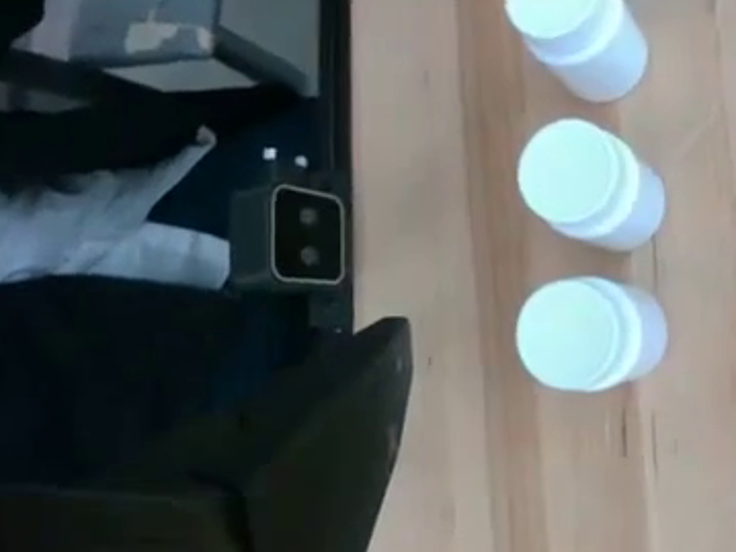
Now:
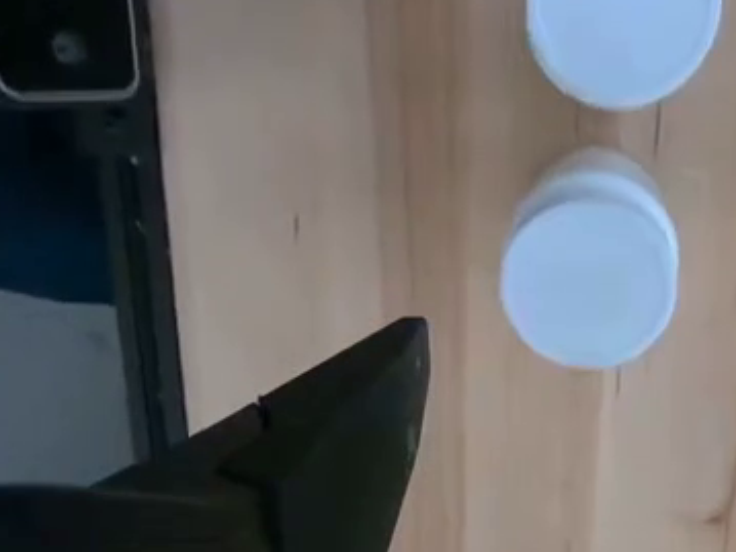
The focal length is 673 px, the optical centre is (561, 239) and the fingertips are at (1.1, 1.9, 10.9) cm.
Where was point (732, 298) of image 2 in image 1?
[731, 383]
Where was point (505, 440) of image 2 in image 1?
[576, 521]
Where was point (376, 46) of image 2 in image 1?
[475, 236]
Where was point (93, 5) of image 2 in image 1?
[323, 232]
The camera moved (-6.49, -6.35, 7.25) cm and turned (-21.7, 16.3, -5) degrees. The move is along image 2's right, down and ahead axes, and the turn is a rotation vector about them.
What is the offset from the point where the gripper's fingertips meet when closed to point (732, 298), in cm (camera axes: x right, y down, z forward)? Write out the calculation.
Same point in image 1: (731, 383)
Lens distortion: small
Without the rotation = (731, 383) rotated by (21.7, -16.3, 5) degrees = (532, 129)
Shift in x = 532 - 732 = -200 px
Pixels from centre = 532 - 561 = -29 px
Depth = (focal length * move right - pixels from centre * move ahead) / shift = (673 * (-6.49) - (-29) * 7.25) / (-200) = (-4367.77 - (-210.25)) / (-200) = -4157.52 / (-200) = 20.8 cm
Right of the camera = (x - centre x) * depth / focal length = (732 - 561) * 20.8 / 673 = 5.3 cm
Down from the camera = (y - centre y) * depth / focal length = (298 - 239) * 20.8 / 673 = 1.8 cm
Offset = (right, down, depth) - fingertips = (5.3, 1.8, 20.8) - (1.1, 1.9, 10.9) = (4.2, -0.1, 9.9) cm
Would closing now pinch that exact spot? no
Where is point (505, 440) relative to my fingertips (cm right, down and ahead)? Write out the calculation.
Same point in image 1: (576, 521)
Lens distortion: small
Without the rotation = (576, 521) rotated by (21.7, -16.3, 5) degrees = (372, 247)
Shift in y = 247 - 440 = -193 px
Pixels from centre = 247 - 239 = 8 px
Depth = (focal length * move down - pixels from centre * move ahead) / shift = (673 * (-6.35) - 8 * 7.25) / (-193) = (-4273.55 - 58) / (-193) = -4331.55 / (-193) = 22.4 cm
Right of the camera = (x - centre x) * depth / focal length = (505 - 561) * 22.4 / 673 = -1.9 cm
Down from the camera = (y - centre y) * depth / focal length = (440 - 239) * 22.4 / 673 = 6.7 cm
Offset = (right, down, depth) - fingertips = (-1.9, 6.7, 22.4) - (1.1, 1.9, 10.9) = (-3.0, 4.8, 11.5) cm
Would closing now pinch that exact spot? no
